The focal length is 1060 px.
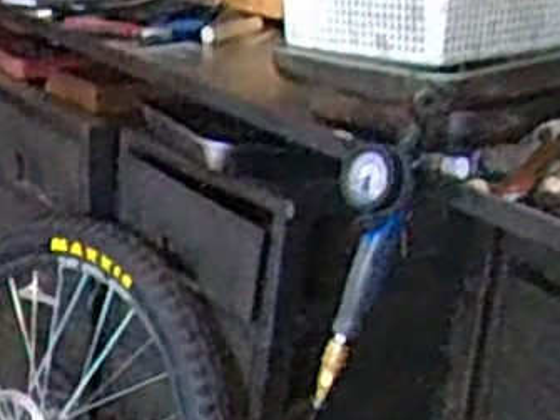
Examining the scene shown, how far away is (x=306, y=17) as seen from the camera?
1166mm

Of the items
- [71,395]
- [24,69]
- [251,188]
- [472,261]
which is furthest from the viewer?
[24,69]

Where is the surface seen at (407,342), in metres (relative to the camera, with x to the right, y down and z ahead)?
(0.140, 0.146, 1.170)

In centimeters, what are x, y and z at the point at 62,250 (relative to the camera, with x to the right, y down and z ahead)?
(-30.1, 5.5, 145.4)

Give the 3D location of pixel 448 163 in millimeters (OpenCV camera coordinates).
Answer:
(160, -44, 1023)

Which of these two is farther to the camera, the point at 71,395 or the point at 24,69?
the point at 24,69

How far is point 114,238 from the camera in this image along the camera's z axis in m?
1.47

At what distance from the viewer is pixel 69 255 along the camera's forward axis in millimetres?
1446

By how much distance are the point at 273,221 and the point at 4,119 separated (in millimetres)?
656

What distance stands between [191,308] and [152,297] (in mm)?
69

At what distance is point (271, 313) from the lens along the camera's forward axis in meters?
1.30

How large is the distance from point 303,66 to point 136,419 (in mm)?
686

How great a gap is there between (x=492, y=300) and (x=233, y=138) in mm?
432

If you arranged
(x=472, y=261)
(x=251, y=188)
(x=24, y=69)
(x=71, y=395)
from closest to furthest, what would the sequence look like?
1. (x=472, y=261)
2. (x=251, y=188)
3. (x=71, y=395)
4. (x=24, y=69)

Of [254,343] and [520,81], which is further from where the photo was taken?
[254,343]

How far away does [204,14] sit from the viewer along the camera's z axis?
61.14 inches

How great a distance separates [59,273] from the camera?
4.979 ft

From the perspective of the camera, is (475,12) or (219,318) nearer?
(475,12)

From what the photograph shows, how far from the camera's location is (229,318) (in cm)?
136.3

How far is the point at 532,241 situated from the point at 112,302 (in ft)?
2.38

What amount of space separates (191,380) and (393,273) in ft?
1.06

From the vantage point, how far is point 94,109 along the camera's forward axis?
1.52 meters

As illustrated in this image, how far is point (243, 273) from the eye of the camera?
1318mm
